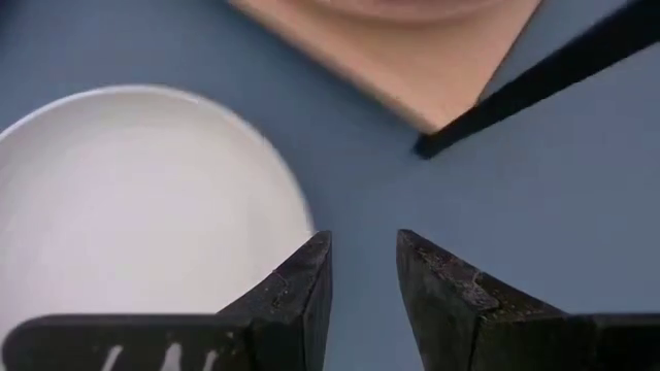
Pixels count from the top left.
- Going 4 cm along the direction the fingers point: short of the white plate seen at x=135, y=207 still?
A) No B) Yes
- B
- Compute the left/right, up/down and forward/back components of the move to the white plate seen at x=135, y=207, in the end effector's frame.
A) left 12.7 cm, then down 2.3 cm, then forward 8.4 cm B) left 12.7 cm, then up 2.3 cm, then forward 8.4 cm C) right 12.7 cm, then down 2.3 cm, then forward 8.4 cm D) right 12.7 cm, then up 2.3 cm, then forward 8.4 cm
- A
